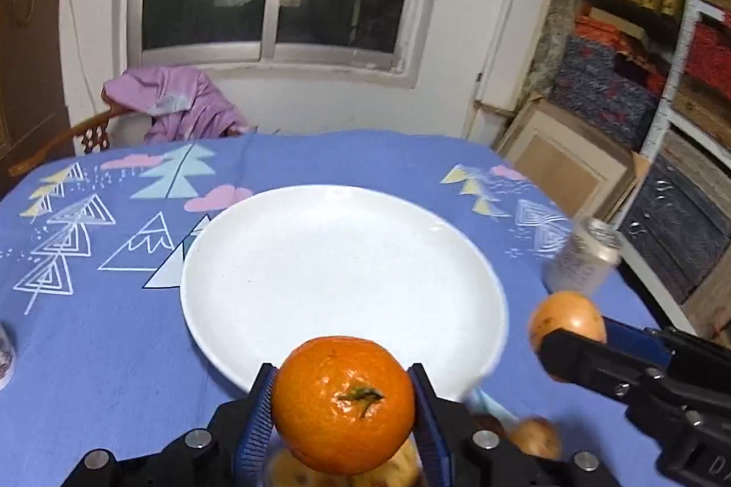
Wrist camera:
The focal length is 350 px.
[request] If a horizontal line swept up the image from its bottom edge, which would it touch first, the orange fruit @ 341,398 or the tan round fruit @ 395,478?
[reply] the tan round fruit
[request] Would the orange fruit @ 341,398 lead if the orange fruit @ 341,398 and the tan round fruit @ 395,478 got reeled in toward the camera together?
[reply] yes
